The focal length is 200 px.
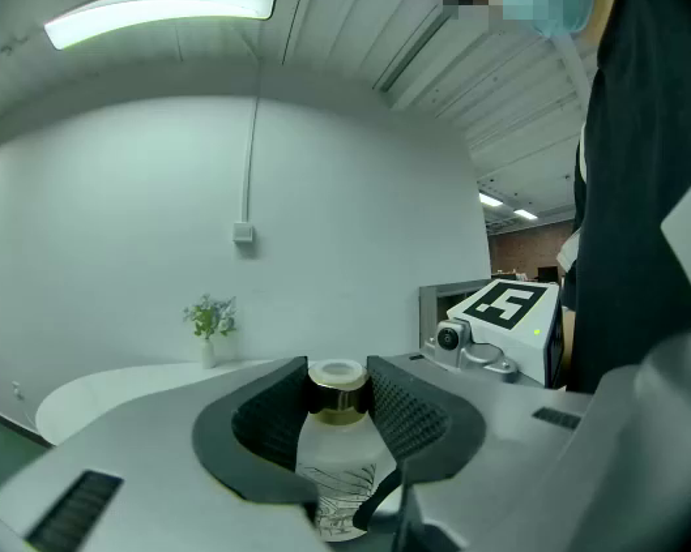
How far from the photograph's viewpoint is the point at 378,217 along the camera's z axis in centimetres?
118.4

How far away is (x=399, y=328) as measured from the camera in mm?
1225

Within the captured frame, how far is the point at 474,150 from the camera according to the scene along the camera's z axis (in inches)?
80.01

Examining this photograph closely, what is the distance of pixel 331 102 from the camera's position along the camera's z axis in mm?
1087

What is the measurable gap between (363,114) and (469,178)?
121.6 cm

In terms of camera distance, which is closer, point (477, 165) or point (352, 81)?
point (352, 81)

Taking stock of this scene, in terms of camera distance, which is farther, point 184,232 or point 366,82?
point 366,82

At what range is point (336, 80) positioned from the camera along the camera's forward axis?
1.116 m

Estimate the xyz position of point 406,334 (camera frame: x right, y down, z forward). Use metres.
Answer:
(0.402, 0.388, 1.250)

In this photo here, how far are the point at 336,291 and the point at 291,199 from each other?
55.5cm

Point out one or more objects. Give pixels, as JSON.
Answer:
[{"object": "bottle", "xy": [340, 453]}]

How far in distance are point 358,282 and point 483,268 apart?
133.9 centimetres

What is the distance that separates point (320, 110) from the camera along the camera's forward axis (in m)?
1.055

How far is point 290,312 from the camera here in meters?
0.963

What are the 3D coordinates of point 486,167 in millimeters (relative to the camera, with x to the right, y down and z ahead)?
(2141, -1592, 2365)

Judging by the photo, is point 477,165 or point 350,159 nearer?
point 350,159

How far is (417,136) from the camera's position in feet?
4.559

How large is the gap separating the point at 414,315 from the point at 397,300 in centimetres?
17.9
